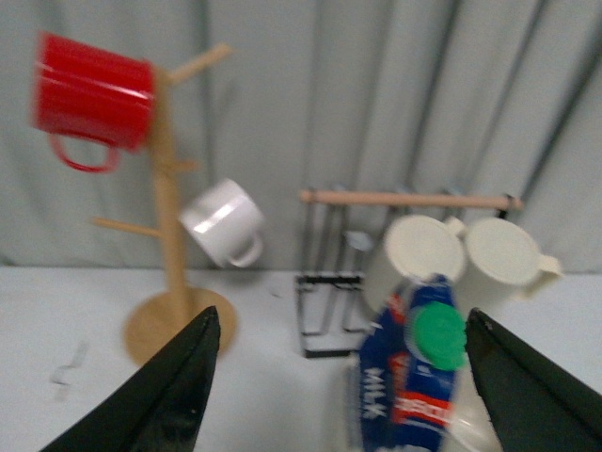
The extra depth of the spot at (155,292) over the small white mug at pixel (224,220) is 5 inches.
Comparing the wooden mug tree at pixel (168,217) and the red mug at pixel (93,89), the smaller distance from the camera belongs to the red mug.
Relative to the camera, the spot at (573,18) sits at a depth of 14 inches.
